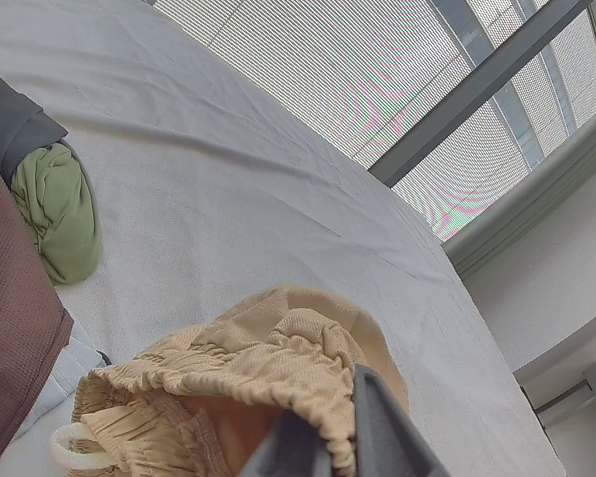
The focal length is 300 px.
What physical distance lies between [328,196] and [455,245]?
1352mm

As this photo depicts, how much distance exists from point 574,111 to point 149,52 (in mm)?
2204

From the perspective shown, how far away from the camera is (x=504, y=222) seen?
167.5cm

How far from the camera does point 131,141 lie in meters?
0.396

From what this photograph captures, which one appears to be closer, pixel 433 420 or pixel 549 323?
pixel 433 420

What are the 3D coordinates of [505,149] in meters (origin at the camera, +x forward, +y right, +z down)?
(1.454, 1.198, -0.503)

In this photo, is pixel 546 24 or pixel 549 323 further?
pixel 549 323

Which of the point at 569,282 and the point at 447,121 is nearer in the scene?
the point at 447,121

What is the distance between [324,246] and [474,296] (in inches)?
73.10

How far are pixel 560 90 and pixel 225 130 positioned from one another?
1.835 meters

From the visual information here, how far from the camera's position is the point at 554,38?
100.1cm

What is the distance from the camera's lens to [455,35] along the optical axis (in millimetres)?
1069

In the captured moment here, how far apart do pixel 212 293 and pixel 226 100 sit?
57.3cm

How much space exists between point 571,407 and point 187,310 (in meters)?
2.802

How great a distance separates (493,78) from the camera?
1.136 m

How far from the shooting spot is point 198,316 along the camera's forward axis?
1.039ft

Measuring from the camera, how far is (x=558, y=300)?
1.504m

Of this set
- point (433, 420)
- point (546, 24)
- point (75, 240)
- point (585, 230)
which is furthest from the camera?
point (585, 230)

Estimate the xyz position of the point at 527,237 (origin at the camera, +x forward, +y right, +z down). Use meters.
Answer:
(1.760, 1.596, 0.019)

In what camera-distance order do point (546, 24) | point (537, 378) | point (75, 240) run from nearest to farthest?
point (75, 240)
point (546, 24)
point (537, 378)

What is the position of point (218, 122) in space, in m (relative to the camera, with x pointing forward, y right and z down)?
(0.622, -0.176, -0.248)

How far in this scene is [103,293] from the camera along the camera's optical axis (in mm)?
258

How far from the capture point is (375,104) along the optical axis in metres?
1.291
